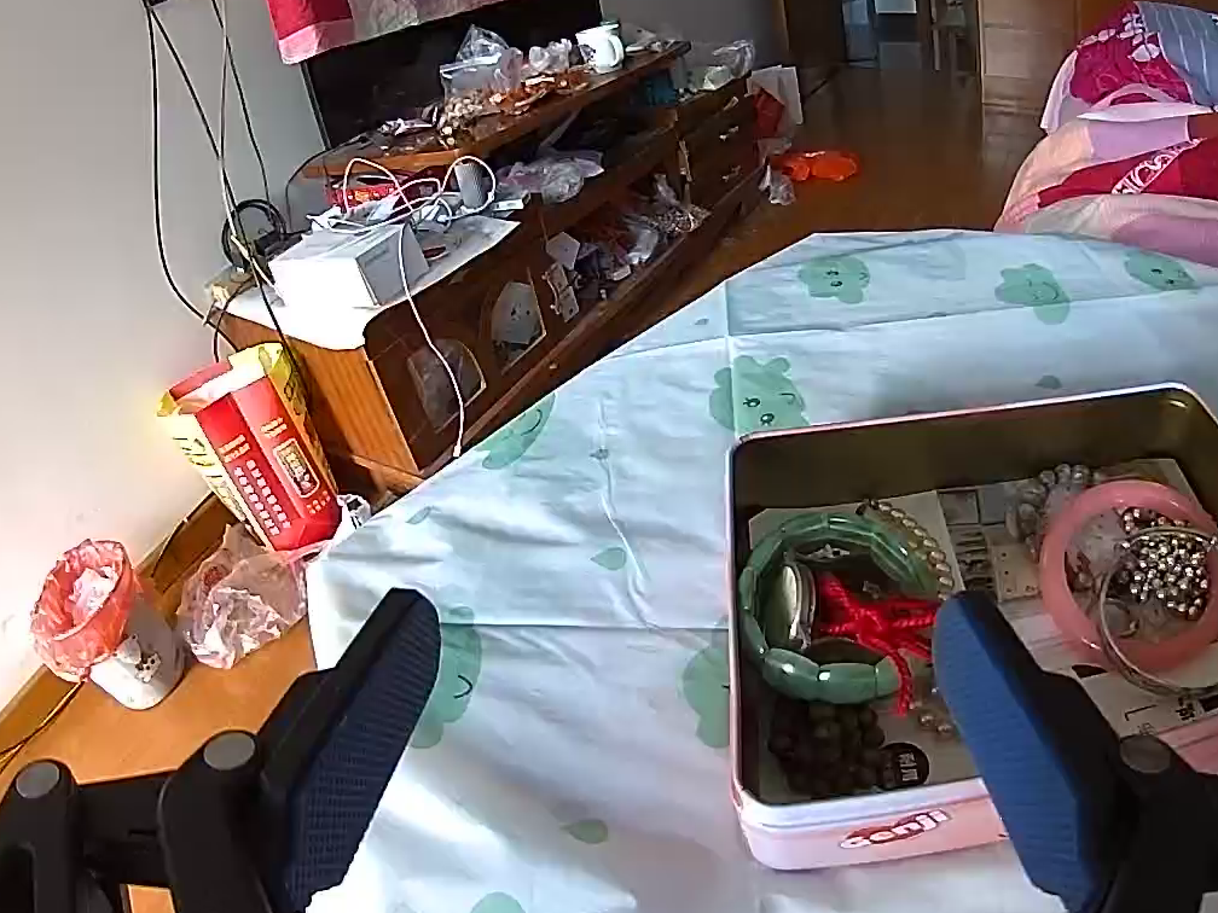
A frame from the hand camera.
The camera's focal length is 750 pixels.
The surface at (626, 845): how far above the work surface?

0 cm.

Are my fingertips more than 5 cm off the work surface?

Yes.

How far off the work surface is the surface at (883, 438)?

3 cm.

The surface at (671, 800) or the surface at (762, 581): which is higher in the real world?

The surface at (762, 581).

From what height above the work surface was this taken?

22 cm.

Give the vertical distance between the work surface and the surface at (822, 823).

3 cm.

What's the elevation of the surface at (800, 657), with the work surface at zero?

4 cm.

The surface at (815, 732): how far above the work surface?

2 cm.

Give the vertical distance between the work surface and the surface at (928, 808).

4 cm.

